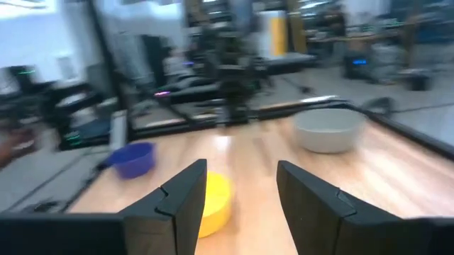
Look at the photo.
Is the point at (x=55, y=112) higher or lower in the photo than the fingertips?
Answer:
Higher
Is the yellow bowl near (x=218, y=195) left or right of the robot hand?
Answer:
Left
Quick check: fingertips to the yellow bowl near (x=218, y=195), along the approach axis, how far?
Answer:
Approximately 8.9 inches
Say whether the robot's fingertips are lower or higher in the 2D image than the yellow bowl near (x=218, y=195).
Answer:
Higher
